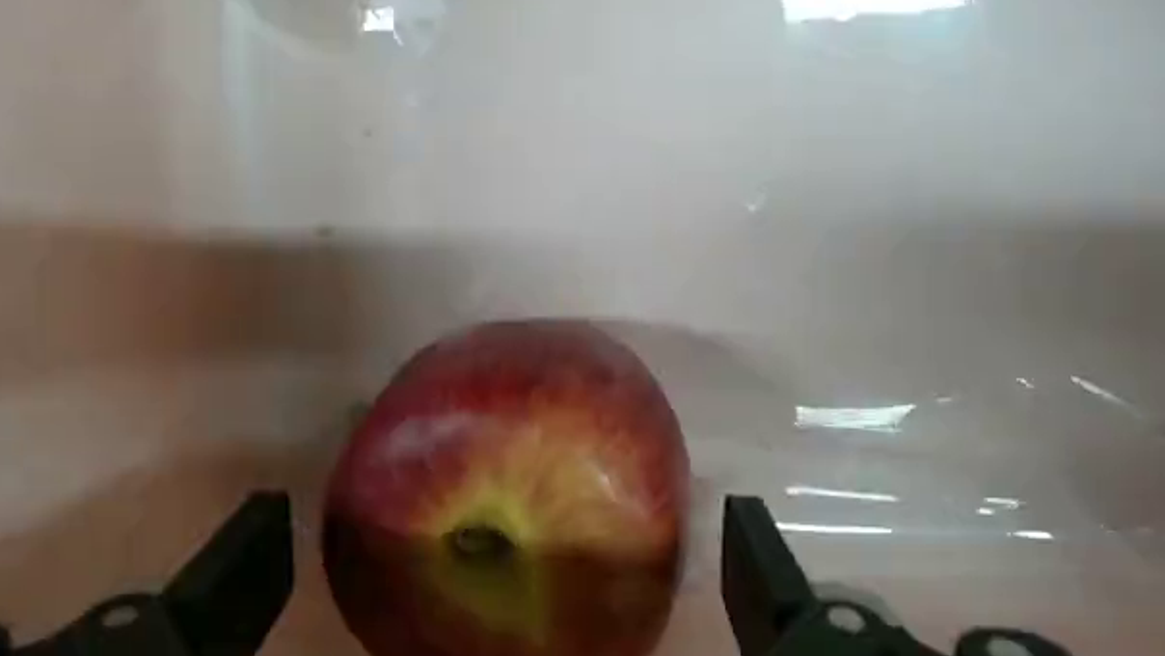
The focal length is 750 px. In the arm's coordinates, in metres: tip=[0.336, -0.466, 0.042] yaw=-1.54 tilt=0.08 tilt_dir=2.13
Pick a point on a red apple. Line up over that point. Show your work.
Red apple: pixel (510, 504)
Going straight down, the gripper lands at: (511, 508)
Error right in the picture ≈ 0.002 m
Error up in the picture ≈ 0.012 m
Picture right, in the arm's axes = (cos(yaw), sin(yaw)) = (cos(-1.54), sin(-1.54)) = (0.031, -1.000)
Picture up, in the arm's axes = (-sin(yaw), cos(yaw)) = (1.000, 0.031)
Move = error right · picture right + error up · picture up = 0.002 · (0.031, -1.000) + 0.012 · (1.000, 0.031) = (0.012, -0.002) m
New position = tip + move = (0.336, -0.466) + (0.012, -0.002) = (0.348, -0.468) m
Length of the move = √(0.012² + (-0.002)²) = 0.012 m
Already lined up (within 0.02 m)? 0.012 < 0.02, so yes
